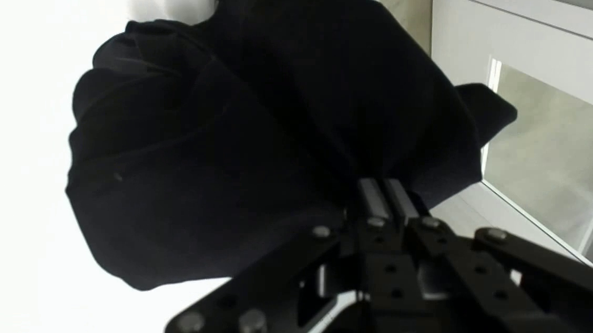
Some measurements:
[INFO] nearest pick (the spot at (106, 1), the spot at (297, 263)): The spot at (297, 263)
[INFO] which farther the spot at (58, 294) vs the spot at (298, 165): The spot at (58, 294)
[INFO] range to the spot at (131, 308): 67.5cm
[INFO] direct distance the spot at (298, 165)–the spot at (58, 294): 59.2cm
[INFO] the spot at (355, 167) camera range: 17.6cm
